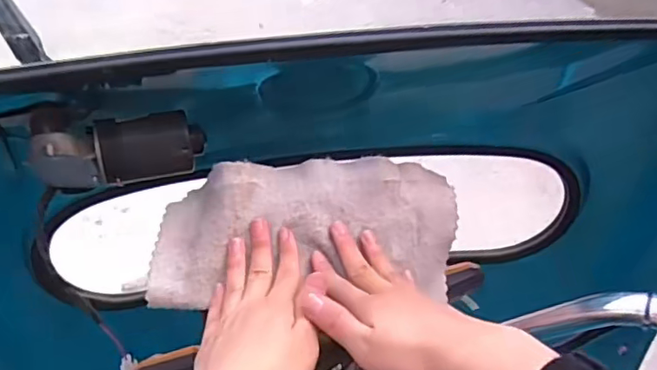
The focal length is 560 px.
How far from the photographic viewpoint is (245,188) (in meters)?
0.501

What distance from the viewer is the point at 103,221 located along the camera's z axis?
5.538 ft

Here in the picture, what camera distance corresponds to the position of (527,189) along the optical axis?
1537mm

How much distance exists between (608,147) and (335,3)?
6.662 feet

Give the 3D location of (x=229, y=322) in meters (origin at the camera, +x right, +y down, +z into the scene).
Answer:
(-0.076, 0.106, 0.434)

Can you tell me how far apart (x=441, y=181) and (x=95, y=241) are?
1361 millimetres

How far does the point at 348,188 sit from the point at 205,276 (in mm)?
150

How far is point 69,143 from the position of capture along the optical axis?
473 millimetres

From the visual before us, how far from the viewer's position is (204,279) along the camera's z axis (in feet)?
1.591

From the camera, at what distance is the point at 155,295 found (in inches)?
18.77

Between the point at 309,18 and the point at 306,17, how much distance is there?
0.025m

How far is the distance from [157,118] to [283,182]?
4.99 inches

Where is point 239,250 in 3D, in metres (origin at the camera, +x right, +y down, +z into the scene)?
(-0.077, 0.057, 0.487)

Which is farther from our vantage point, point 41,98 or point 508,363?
point 41,98

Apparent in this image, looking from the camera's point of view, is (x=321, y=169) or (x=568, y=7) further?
(x=568, y=7)

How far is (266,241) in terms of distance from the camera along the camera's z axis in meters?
0.490

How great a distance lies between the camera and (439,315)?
0.401 metres

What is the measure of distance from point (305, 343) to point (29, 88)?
13.22 inches

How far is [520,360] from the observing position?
342 millimetres

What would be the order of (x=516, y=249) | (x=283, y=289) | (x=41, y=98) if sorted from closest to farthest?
1. (x=283, y=289)
2. (x=41, y=98)
3. (x=516, y=249)

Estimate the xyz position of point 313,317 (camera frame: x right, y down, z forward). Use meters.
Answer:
(-0.011, 0.099, 0.421)

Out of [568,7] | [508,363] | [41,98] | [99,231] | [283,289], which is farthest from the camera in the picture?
[568,7]

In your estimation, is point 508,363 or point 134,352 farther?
point 134,352
